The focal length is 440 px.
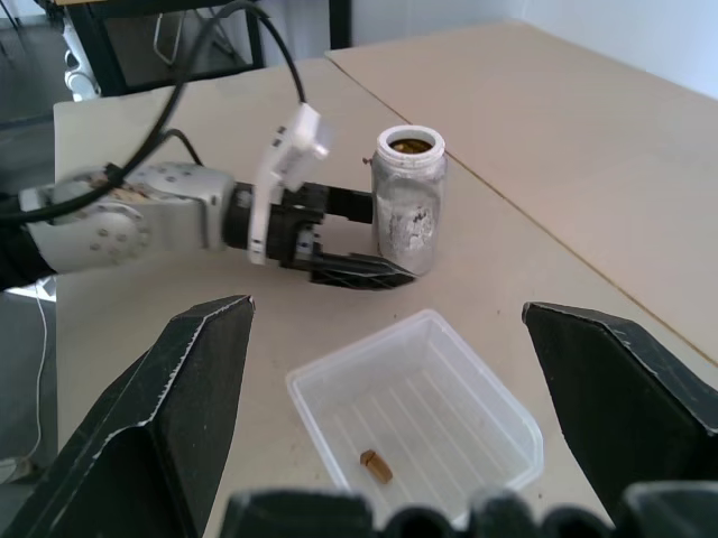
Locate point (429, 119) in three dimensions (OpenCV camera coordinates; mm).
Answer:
(91, -180, 534)

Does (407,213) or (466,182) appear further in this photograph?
(466,182)

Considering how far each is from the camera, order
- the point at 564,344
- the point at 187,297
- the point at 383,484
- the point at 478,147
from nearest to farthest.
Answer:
the point at 564,344
the point at 383,484
the point at 187,297
the point at 478,147

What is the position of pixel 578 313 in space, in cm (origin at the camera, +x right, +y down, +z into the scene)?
(4.3, 0.9, 8.5)

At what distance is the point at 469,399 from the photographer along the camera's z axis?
274mm

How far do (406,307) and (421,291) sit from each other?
0.063 feet

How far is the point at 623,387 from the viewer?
0.229 ft

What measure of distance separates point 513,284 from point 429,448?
0.490 feet

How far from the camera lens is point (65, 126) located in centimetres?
53.9

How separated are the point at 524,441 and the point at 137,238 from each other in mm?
260

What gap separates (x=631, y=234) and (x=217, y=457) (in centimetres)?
40.7

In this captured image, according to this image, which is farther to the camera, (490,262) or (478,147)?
(478,147)

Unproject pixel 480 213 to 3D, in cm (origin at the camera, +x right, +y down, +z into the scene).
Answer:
(11.5, -5.0, 40.2)

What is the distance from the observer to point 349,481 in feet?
0.792

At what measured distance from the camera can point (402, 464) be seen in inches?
9.82

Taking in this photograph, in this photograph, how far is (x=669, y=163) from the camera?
1.513ft

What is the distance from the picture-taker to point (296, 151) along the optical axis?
26.7 centimetres

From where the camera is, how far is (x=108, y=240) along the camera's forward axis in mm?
273

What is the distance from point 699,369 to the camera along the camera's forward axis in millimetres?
286

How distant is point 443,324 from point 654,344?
203 millimetres

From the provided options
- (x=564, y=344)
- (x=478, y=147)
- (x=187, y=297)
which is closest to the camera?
(x=564, y=344)

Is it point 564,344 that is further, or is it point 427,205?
point 427,205

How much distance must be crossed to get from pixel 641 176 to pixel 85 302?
0.520 m
